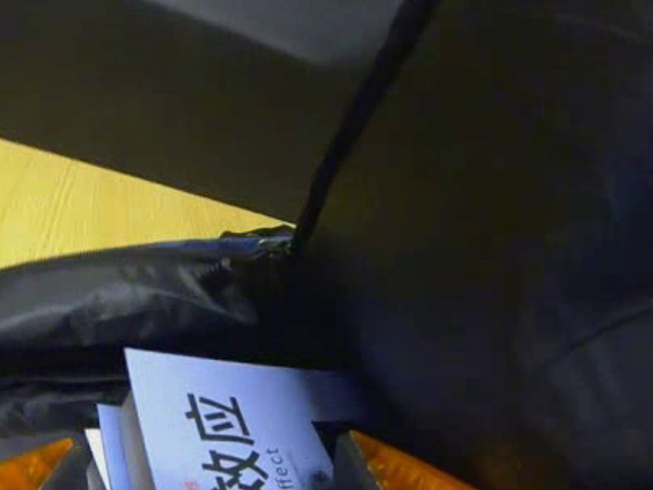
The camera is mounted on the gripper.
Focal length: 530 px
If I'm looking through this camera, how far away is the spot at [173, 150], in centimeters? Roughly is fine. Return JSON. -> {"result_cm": 47}
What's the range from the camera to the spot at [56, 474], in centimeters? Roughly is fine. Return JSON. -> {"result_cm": 10}
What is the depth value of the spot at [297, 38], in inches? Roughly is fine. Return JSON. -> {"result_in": 17}
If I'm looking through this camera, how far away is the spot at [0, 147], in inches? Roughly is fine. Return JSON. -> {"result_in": 15}
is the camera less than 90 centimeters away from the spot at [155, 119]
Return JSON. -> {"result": true}
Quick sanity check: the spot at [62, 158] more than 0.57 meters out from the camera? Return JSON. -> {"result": false}
